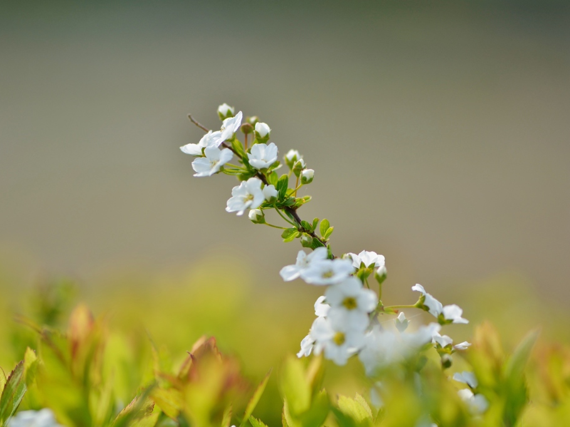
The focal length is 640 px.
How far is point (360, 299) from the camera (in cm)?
10.3
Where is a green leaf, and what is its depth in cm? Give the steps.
Position in the image: (12, 394)
Edges: (2, 425), (22, 360)
Size in the image = √((22 - 2)² + (425 - 360)²) = 68 px
True size ≈ 1.3 cm
Depth = focal length × true size / size in the image = 640 × 1.3 / 68 = 12.2 cm
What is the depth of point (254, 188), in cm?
12.1
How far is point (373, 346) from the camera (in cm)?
10.4
